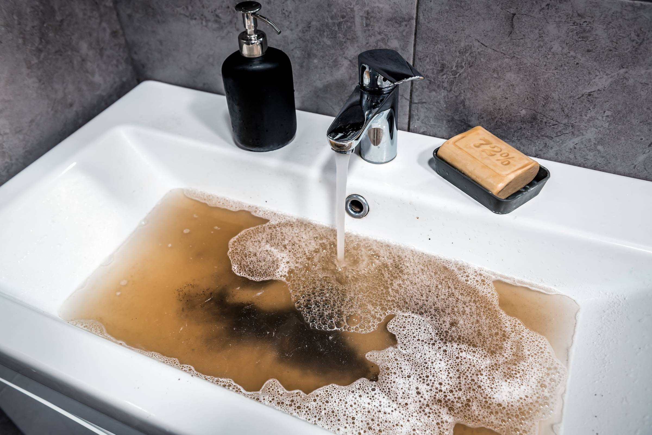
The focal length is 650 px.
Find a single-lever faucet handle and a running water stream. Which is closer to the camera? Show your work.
Single-lever faucet handle: pixel (384, 69), depth ≈ 58.5 cm
Running water stream: pixel (340, 199), depth ≈ 66.0 cm
Depths: 58.5 < 66.0
Answer: single-lever faucet handle
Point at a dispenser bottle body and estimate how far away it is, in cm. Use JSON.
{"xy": [261, 99], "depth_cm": 67.4}
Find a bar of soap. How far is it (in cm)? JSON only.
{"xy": [489, 161], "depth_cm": 63.6}
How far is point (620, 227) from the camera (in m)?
0.622
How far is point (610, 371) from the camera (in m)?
0.579
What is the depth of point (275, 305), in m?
0.654
